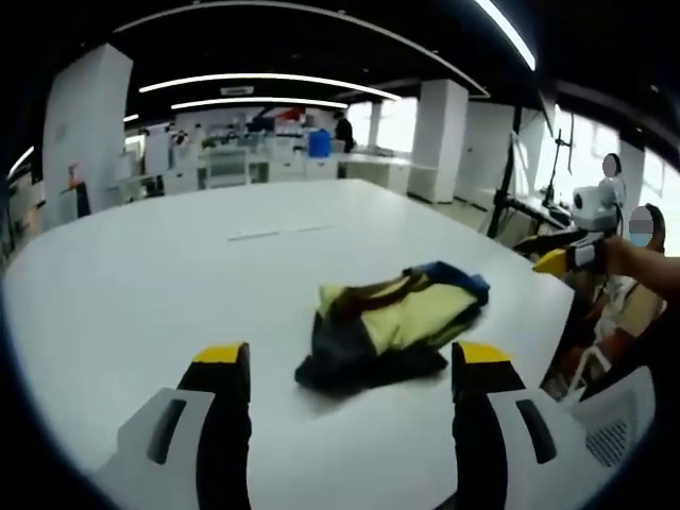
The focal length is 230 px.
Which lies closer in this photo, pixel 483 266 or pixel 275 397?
pixel 275 397

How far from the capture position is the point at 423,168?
11.514 feet

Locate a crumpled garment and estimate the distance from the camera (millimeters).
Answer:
[388, 324], 245 millimeters

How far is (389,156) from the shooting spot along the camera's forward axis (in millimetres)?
4452

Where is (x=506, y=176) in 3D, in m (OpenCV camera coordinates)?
(0.637, -0.295, 0.718)

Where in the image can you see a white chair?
(616,420)

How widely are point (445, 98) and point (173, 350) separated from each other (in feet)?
15.70

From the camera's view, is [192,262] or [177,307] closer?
[177,307]

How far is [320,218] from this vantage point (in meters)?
0.64

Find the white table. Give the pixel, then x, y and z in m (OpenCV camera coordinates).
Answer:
(159, 277), at (-0.353, 0.052, 0.308)

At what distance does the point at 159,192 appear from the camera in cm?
164.6

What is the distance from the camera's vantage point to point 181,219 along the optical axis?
0.55 m

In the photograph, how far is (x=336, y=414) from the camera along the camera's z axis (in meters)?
0.17

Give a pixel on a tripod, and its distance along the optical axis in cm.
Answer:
[508, 197], 69.2 cm

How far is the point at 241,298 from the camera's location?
308 millimetres

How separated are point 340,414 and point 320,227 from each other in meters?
0.46

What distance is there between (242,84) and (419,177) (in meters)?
5.15

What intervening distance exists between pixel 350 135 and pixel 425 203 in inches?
81.92

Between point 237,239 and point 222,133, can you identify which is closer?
point 237,239

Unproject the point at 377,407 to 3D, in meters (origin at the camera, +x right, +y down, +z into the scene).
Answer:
(0.029, 0.158, 0.185)

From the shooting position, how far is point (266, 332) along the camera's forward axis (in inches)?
10.22
